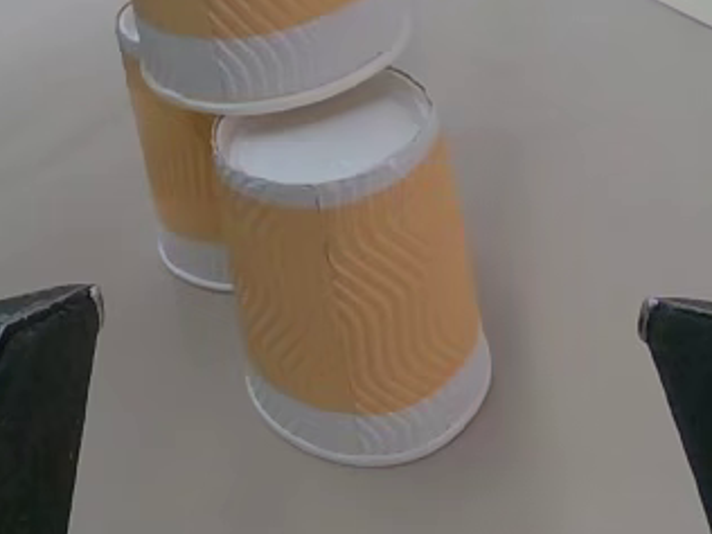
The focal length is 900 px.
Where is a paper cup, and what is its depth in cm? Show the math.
Location: (368, 352)
Edges: (315, 106), (388, 461)
Span in the image = √((388 − 315)² + (461 − 106)²) = 362 px
True span ≈ 9.2 cm
Distance = focal length × true span / span in the image = 900 × 9.2 / 362 = 22.9 cm
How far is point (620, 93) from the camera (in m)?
0.348
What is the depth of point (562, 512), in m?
0.215
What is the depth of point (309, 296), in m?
0.203
